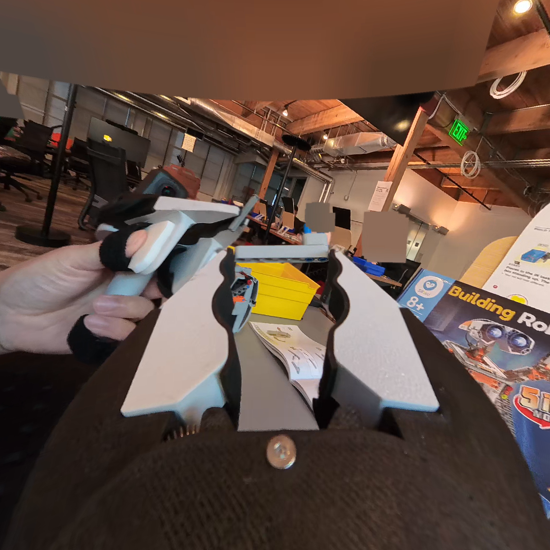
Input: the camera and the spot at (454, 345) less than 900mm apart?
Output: Yes.
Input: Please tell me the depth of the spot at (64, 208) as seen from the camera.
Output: 3644mm.
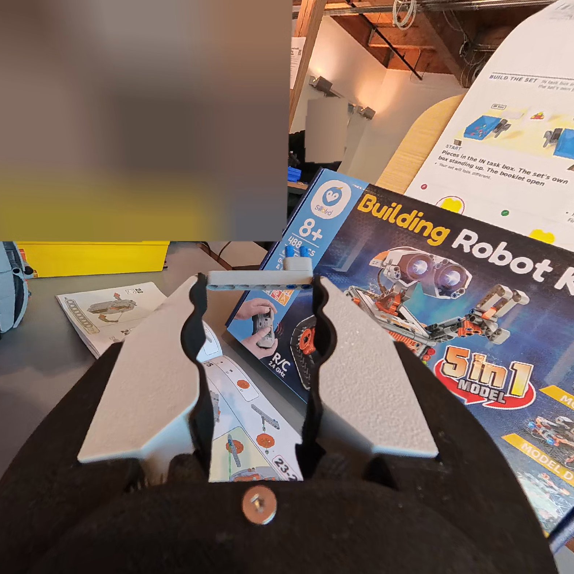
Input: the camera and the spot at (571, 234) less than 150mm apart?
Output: No.
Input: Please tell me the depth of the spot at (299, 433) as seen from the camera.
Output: 282mm.
